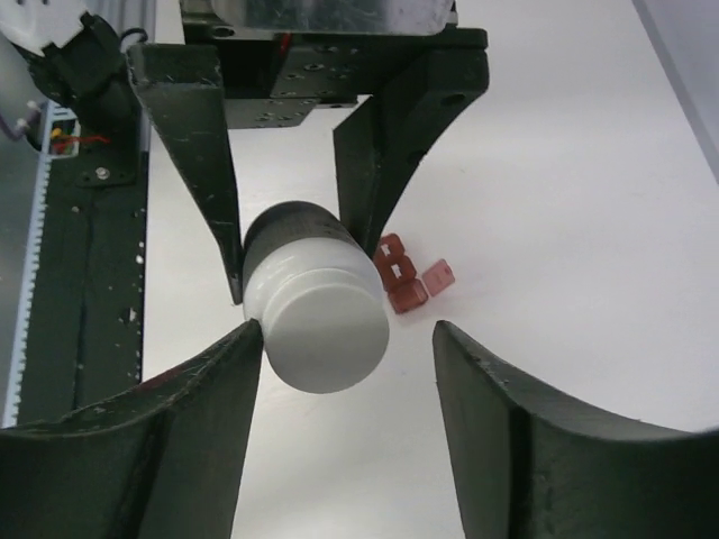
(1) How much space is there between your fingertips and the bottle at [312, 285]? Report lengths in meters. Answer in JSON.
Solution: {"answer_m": 0.027}
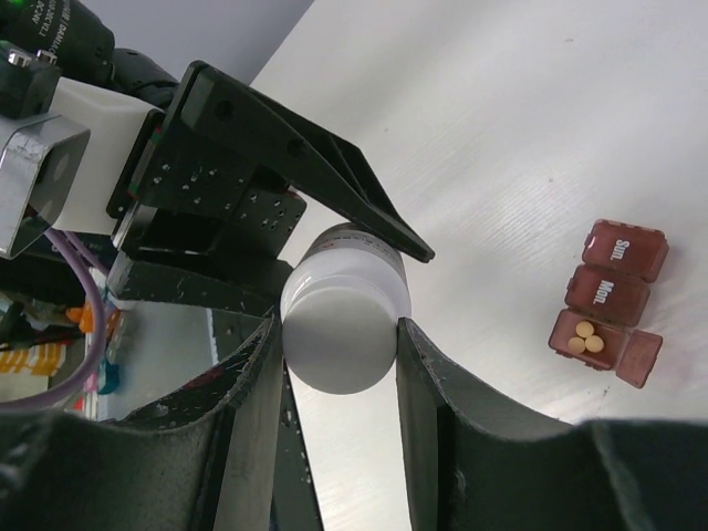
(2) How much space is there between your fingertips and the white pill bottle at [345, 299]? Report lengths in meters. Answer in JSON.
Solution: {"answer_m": 0.016}
